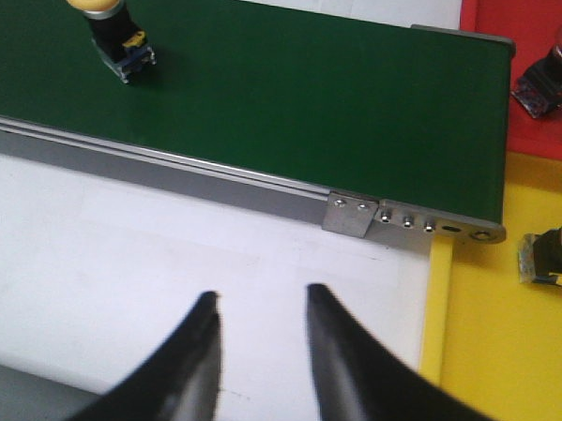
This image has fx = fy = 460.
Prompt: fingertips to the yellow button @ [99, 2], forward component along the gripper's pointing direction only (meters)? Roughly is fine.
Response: 0.20

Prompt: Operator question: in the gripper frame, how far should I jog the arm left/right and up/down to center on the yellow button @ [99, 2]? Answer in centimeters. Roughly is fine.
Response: 10 left and 8 up

